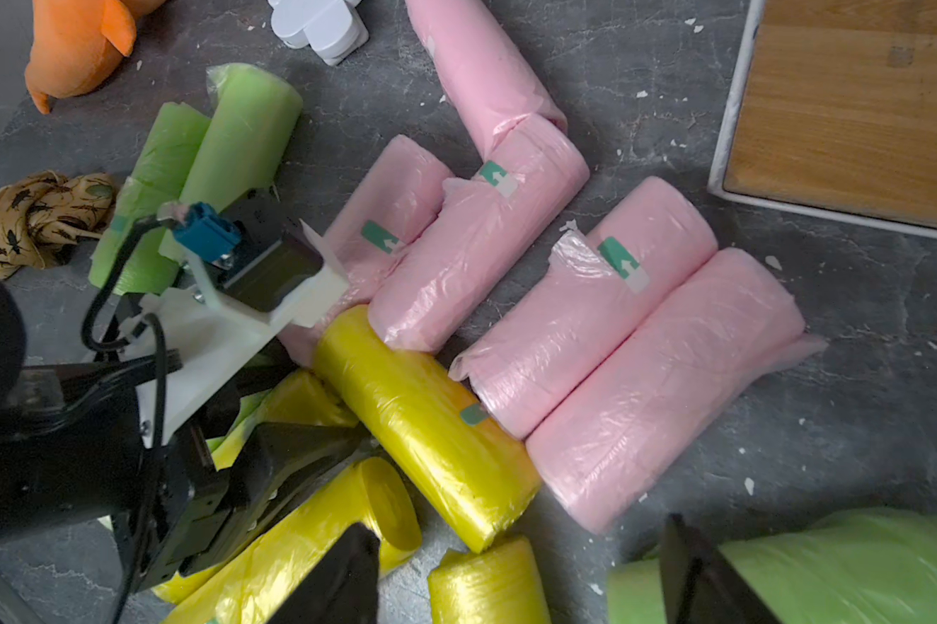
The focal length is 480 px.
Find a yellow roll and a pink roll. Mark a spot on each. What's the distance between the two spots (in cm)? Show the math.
Yellow roll: pixel (465, 462), depth ≈ 21.9 cm
Pink roll: pixel (720, 335), depth ≈ 20.3 cm
Offset in the image plane ≈ 12.4 cm
Depth offset = 21.9 − 20.3 = 1.6 cm
Total distance = √(offset in the image plane² + depth offset²) = √(12.4² + 1.6²) = 12.5 cm
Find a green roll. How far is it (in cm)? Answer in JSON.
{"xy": [880, 588], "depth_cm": 17.4}
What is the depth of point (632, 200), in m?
0.237
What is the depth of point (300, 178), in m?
0.350
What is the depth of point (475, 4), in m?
0.305
